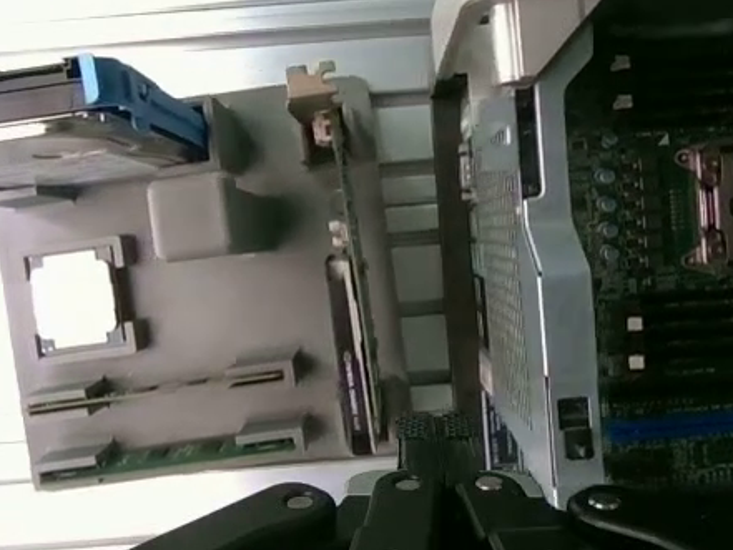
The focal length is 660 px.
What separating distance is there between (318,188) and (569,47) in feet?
0.592

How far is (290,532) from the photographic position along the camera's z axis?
0.315ft

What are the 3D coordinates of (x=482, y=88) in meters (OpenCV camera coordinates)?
(0.054, -0.086, 0.295)

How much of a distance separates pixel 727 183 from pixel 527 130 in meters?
0.187

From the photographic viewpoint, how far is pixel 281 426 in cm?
35.7

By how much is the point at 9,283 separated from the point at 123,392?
0.297 feet

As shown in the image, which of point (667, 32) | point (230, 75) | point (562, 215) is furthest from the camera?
point (230, 75)

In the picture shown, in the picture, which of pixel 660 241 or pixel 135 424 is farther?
pixel 135 424

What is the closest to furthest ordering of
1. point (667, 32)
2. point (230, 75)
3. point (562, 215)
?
point (562, 215) < point (667, 32) < point (230, 75)

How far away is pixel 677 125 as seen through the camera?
1.123 ft

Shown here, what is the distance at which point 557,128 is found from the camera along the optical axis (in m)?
0.214

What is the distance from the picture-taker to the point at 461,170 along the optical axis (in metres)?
0.341

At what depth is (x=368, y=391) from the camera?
0.296m

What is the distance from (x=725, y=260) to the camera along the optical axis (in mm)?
343

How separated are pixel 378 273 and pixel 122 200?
147mm

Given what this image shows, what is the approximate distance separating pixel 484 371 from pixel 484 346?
0.015 metres

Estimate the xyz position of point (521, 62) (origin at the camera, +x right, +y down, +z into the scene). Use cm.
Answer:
(4.9, -6.7, 20.2)

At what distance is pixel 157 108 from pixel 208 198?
58mm

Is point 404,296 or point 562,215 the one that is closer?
point 562,215

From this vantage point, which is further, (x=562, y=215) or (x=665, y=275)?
(x=665, y=275)

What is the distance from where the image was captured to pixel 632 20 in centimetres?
31.1

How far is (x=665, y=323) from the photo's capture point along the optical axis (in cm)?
34.9

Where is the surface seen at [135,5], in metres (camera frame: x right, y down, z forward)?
(-0.131, -0.153, 0.368)
